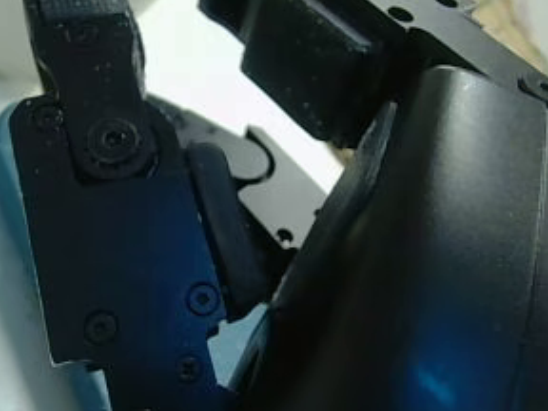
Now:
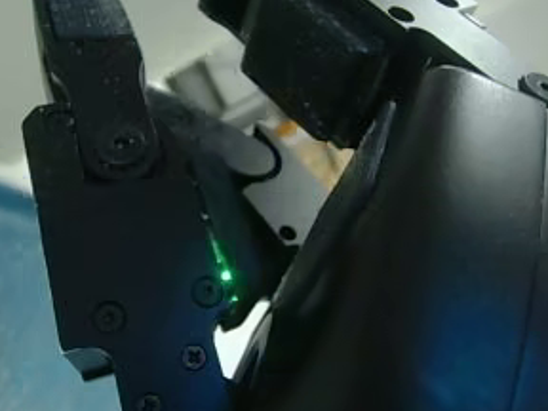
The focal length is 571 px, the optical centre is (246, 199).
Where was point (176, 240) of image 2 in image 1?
moved
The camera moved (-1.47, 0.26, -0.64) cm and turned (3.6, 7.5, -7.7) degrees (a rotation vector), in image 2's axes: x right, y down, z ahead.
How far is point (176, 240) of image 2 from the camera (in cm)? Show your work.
In image 1: it moved, so can't triangulate
Depth by eye ≈ 7.8 cm
